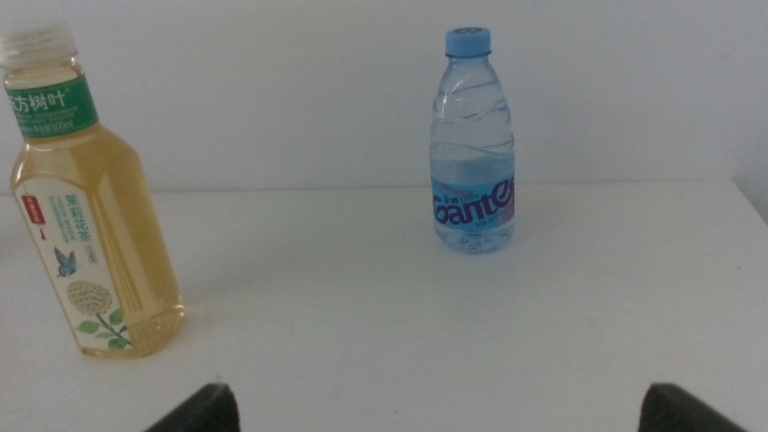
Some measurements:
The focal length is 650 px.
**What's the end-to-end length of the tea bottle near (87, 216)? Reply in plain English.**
I make the tea bottle near (87, 216) about 202 mm.

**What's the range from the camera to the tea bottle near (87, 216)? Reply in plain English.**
About 369 mm.

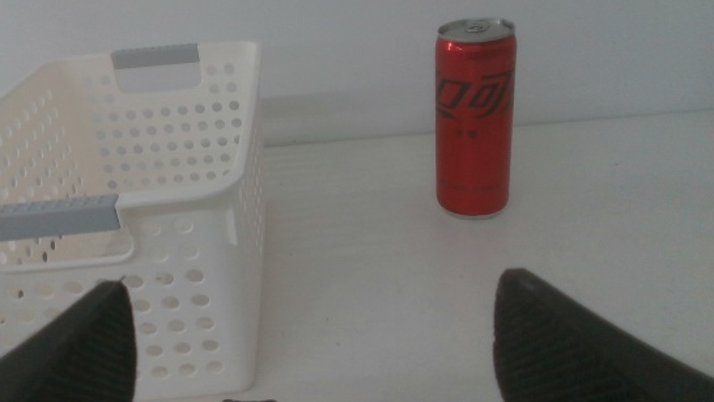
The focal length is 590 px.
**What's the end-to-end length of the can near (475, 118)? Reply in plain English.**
I make the can near (475, 118) about 148 mm.

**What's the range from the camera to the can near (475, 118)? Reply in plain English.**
About 410 mm.

